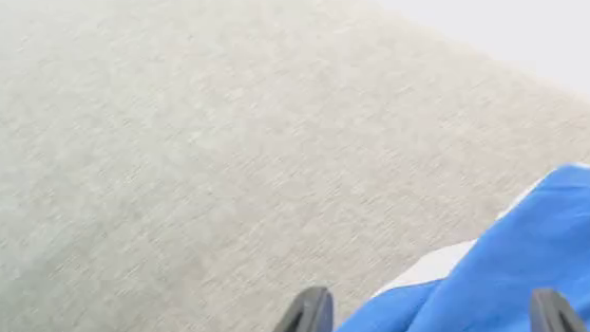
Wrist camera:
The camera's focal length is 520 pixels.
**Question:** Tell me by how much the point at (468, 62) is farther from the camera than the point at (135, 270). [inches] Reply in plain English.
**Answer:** Estimated 4.3 inches.

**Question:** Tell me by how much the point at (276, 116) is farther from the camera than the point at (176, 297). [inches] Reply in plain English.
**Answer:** Estimated 3.4 inches.

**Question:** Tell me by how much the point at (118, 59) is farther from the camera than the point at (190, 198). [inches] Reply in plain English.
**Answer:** Estimated 4.7 inches.

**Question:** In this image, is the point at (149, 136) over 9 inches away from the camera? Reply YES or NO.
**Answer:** YES

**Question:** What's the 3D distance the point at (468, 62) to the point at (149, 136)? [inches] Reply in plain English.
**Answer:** ~9.4 inches

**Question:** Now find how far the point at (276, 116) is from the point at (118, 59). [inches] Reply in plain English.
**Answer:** approx 5.8 inches

